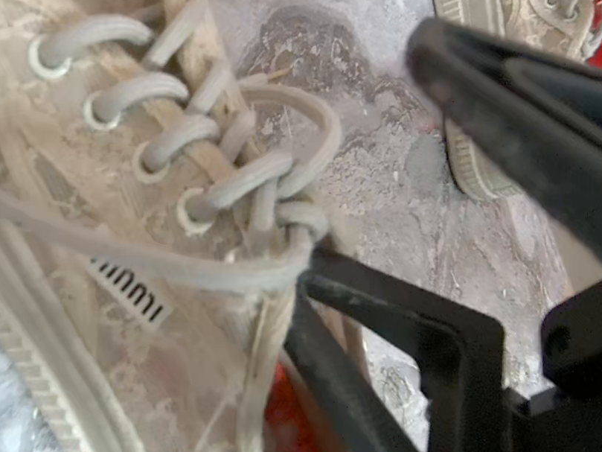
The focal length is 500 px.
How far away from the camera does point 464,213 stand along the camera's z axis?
0.398 meters

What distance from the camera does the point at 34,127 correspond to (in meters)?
0.103

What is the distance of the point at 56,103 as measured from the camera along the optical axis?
0.343 ft

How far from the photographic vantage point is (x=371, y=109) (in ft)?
0.980

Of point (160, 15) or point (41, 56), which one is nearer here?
point (41, 56)

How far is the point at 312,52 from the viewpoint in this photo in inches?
10.07

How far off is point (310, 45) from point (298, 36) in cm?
1.0

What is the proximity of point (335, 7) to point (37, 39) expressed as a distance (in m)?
0.200

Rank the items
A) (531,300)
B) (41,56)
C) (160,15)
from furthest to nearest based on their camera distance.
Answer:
(531,300) > (160,15) > (41,56)

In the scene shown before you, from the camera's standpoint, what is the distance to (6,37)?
0.098 metres

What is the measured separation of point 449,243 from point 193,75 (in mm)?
289

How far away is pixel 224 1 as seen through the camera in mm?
208

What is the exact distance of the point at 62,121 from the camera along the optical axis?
4.15 inches

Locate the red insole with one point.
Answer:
(287, 439)

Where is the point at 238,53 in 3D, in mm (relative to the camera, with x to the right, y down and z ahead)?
(-29, -71, 214)

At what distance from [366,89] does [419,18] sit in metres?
0.089

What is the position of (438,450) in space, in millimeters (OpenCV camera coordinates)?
(31, 49, 128)
